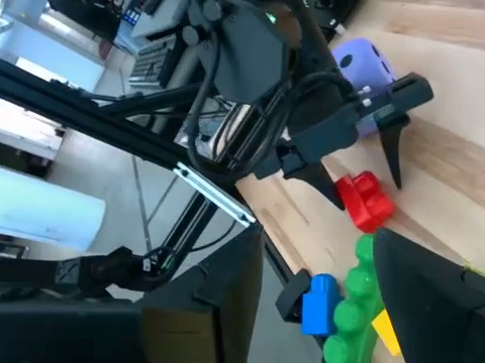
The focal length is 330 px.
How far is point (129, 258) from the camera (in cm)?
60.0
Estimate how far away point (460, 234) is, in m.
0.282
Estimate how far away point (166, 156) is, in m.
0.500
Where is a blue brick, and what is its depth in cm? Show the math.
Position in the image: (322, 298)
Opposite edges: (318, 335), (325, 274)
Apparent size = √((325 - 318)² + (335 - 274)²) = 61 px
True size ≈ 5.7 cm
Depth = focal length · true size / apparent size = 330 · 5.7 / 61 = 30.8 cm
